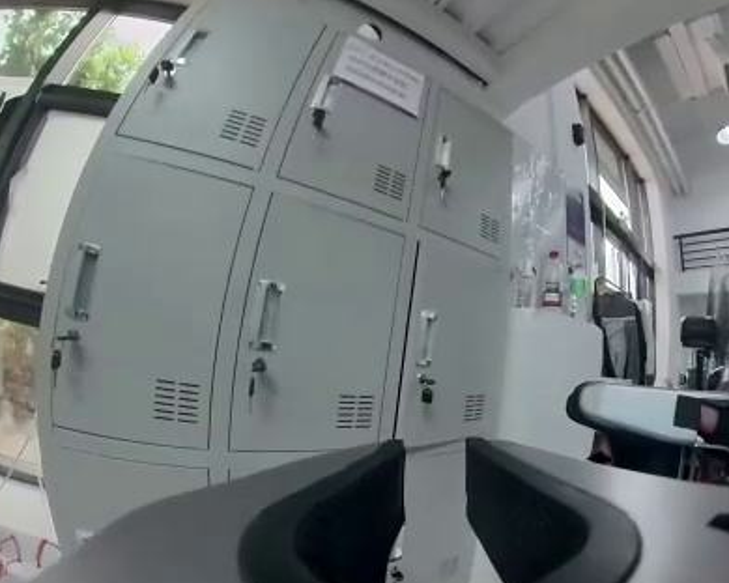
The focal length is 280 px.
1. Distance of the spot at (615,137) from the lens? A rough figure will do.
296 centimeters or so.
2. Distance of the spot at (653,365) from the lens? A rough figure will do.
150 centimeters or so.
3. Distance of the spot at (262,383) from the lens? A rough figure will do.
44 centimeters or so.
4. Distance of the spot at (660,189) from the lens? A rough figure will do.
343 centimeters or so.
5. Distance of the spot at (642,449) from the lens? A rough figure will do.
11 centimeters or so.
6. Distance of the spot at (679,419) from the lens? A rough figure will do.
9 centimeters or so.
